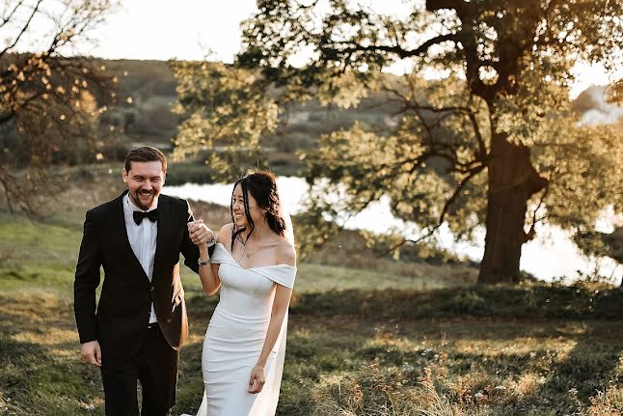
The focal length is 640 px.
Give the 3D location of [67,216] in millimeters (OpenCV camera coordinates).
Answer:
(-12864, 452, 32977)

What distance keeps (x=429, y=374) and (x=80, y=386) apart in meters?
3.97

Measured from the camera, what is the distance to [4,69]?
44.8 feet

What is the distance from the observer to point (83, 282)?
4170 mm

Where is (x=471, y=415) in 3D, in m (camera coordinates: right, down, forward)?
(1.39, 1.80, 5.52)

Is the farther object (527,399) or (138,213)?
(527,399)

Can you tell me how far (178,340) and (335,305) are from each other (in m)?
9.72

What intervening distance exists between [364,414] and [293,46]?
9957mm

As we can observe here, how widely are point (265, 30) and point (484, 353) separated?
348 inches

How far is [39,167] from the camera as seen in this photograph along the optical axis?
1486 cm

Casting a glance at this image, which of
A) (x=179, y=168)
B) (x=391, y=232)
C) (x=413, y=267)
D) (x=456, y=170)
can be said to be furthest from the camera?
(x=179, y=168)

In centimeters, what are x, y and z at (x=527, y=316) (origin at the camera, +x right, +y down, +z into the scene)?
(406, 204, 1210)

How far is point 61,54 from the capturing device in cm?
1411

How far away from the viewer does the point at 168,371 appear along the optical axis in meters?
4.48

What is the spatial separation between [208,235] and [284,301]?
2.26 ft

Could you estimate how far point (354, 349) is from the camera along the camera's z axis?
8.90 meters

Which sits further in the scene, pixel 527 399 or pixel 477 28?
pixel 477 28

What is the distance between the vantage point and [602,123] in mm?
22503

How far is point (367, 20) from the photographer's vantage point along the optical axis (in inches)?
544

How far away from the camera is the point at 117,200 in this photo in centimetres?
428

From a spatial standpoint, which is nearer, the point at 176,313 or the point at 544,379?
the point at 176,313

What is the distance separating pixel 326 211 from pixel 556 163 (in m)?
7.32

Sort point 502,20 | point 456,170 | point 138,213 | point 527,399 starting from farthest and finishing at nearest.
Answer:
point 456,170, point 502,20, point 527,399, point 138,213
